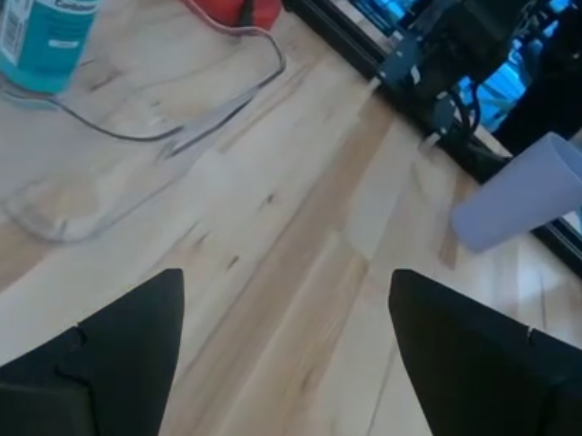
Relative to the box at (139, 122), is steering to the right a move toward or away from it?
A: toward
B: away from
B
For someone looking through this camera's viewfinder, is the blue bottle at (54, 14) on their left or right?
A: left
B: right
A
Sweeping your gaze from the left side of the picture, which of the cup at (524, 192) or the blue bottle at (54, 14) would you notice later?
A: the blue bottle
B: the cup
B
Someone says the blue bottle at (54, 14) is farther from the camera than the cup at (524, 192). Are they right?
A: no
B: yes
A
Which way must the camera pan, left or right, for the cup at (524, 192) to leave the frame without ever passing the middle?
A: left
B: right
A
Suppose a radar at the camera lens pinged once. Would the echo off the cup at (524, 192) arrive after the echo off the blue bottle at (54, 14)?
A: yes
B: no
A
